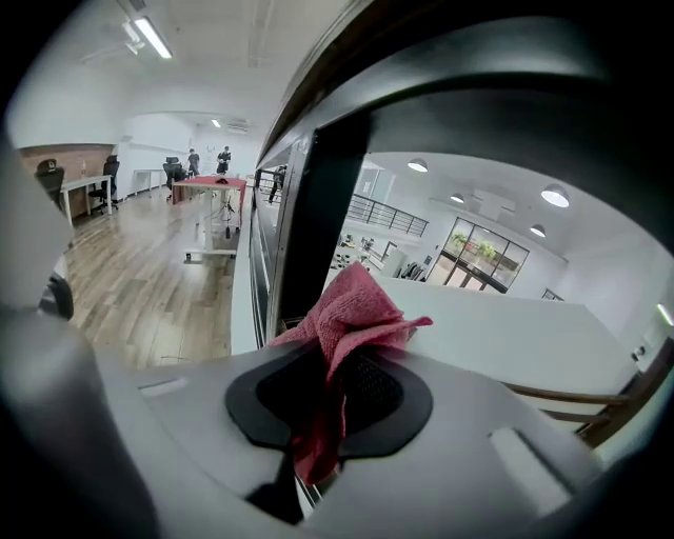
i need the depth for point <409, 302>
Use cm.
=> 146.7 cm
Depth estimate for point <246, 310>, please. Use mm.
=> 861 mm
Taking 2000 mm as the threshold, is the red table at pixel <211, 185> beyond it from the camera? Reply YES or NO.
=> NO
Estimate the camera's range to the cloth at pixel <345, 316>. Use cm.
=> 9.5 cm
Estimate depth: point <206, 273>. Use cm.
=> 112.5 cm
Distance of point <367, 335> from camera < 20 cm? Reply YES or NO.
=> YES
